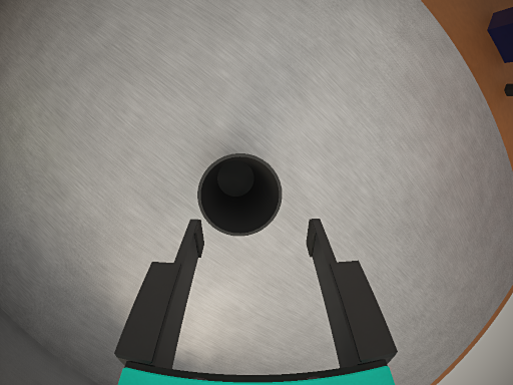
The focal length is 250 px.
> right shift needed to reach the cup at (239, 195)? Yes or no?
no
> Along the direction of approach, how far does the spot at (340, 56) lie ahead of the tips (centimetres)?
Roughly 23.9 centimetres ahead of the tips.
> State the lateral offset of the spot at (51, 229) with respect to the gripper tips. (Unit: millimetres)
336 millimetres to the left, approximately.
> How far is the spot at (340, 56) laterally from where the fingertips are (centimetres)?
About 12.4 centimetres to the right, I think.
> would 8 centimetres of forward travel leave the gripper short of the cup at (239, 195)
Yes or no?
yes
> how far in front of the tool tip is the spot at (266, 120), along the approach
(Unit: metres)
Still 0.201 metres.
